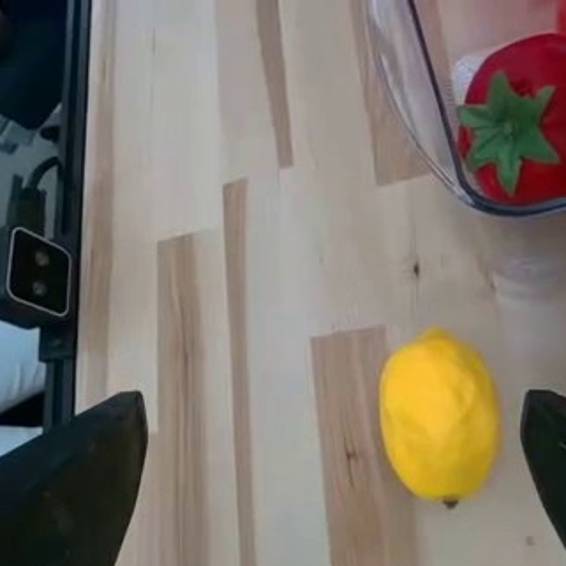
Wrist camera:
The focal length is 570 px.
Looking at the picture, what's the actual width of the lemon? Reply in plain English.
About 45 millimetres across.
Roughly how long would you say the lemon is? Reply in plain English.
It comes to about 68 millimetres.
